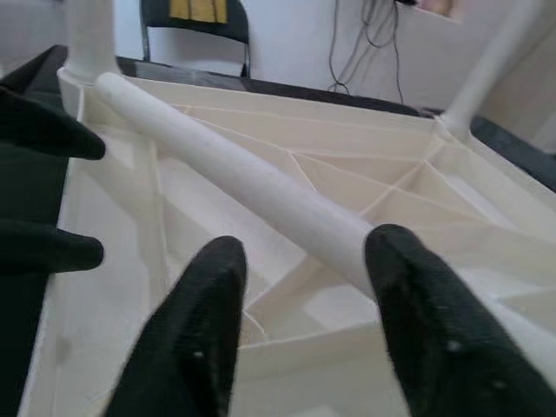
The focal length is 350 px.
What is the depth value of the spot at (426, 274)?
70 mm
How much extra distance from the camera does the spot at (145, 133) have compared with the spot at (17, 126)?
38 mm
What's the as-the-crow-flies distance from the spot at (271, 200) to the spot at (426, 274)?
96 mm
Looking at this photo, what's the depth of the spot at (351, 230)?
137 mm
